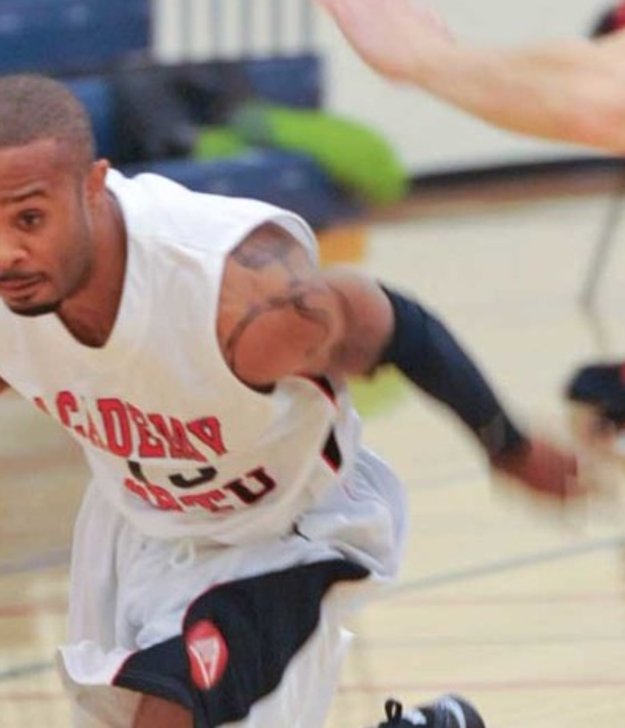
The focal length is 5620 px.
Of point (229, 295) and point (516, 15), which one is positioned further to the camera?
point (516, 15)

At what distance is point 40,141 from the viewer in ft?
21.9

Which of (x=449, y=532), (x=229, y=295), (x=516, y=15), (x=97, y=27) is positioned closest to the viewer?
(x=229, y=295)

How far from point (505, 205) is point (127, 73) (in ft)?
22.7

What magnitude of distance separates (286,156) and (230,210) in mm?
20653

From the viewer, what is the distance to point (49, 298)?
268 inches

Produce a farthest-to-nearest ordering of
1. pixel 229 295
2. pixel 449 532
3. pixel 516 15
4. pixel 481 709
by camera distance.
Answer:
pixel 516 15, pixel 449 532, pixel 481 709, pixel 229 295

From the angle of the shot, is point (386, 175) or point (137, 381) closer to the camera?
point (137, 381)

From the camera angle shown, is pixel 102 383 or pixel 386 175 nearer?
pixel 102 383

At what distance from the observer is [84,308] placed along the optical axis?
23.1 ft

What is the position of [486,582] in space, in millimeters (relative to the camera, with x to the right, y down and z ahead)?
(447, 563, 14452)

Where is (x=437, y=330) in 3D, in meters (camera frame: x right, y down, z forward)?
(0.16, -0.04, 7.07)

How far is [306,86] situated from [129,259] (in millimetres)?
23114

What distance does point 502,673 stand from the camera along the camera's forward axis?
1252 cm

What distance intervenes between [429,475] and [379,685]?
5075 mm

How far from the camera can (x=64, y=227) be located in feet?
22.2

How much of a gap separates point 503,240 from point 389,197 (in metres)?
0.65

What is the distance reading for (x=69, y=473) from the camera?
17.9 meters

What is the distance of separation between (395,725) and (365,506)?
104cm

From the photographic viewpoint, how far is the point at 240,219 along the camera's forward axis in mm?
7119

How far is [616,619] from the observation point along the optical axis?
13521 millimetres

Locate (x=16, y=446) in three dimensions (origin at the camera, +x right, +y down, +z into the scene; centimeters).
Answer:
(-100, 28, 1896)

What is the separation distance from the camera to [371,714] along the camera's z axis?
11.9 m
